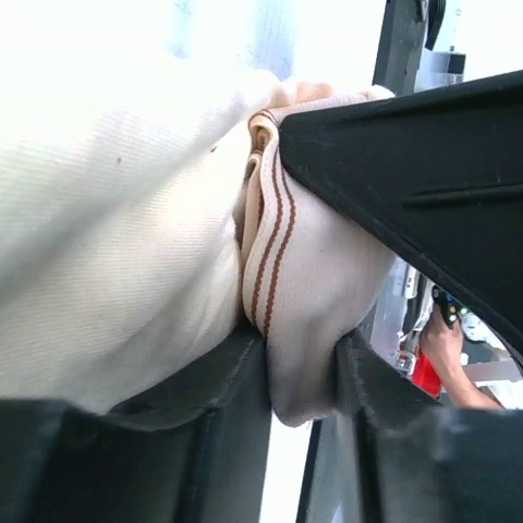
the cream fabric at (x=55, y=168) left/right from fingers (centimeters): left 3
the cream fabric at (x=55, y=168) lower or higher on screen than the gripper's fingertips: higher
